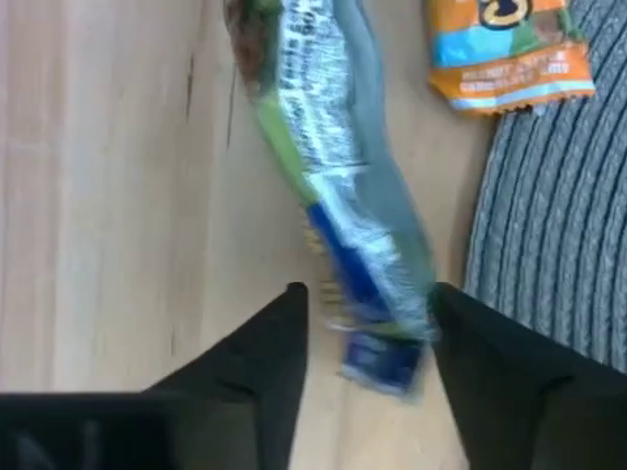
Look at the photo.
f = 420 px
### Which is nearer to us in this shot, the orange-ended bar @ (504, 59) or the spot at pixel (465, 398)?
Looks like the spot at pixel (465, 398).

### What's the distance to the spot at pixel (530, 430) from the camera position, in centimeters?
It's about 5.9 centimeters away.

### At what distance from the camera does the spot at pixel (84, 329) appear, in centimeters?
That's 12.6 centimeters.

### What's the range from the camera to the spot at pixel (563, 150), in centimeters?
Estimated at 11.5 centimeters.

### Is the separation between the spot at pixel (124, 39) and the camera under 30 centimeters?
Yes

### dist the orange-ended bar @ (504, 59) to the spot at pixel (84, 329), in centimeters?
Best guess: 13.8 centimeters.

